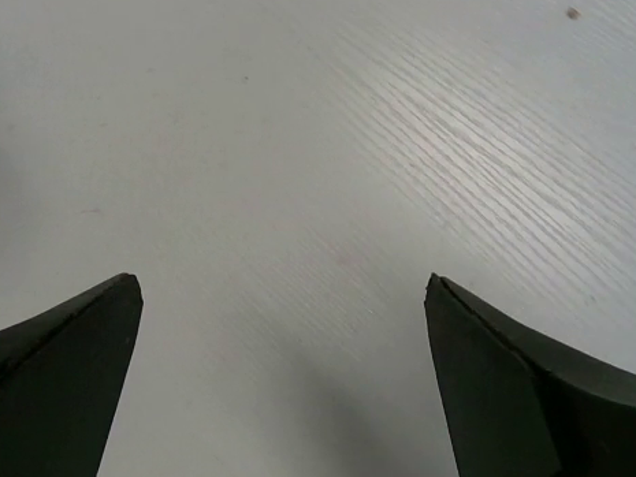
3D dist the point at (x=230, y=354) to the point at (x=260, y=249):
0.067 m
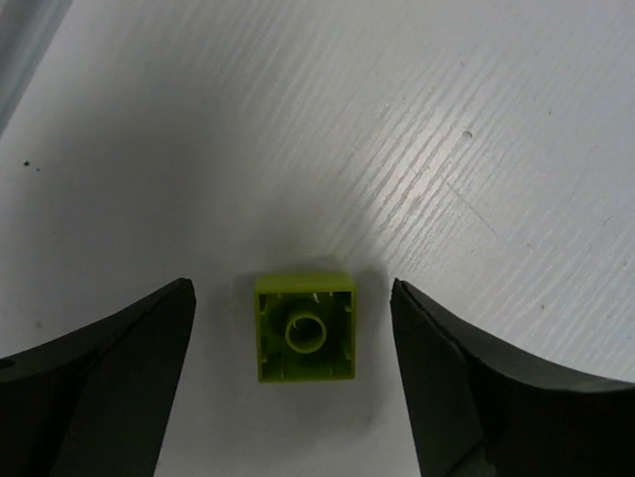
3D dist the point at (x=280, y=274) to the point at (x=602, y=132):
0.125 m
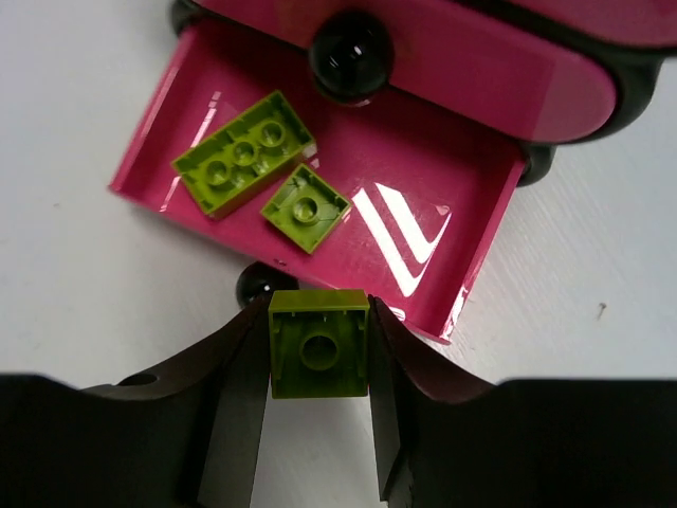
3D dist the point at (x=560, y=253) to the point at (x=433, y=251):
0.076 m
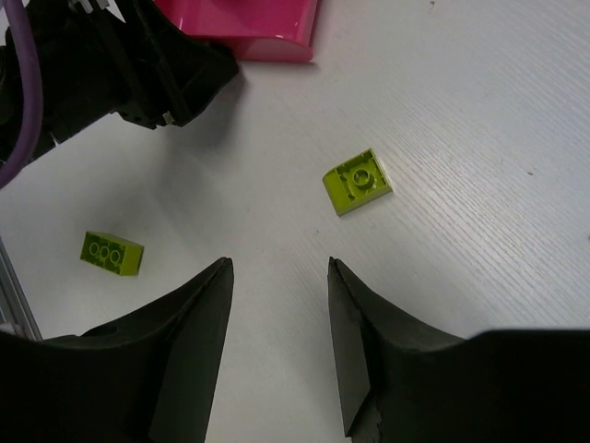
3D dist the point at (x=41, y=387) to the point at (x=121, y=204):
0.390 m
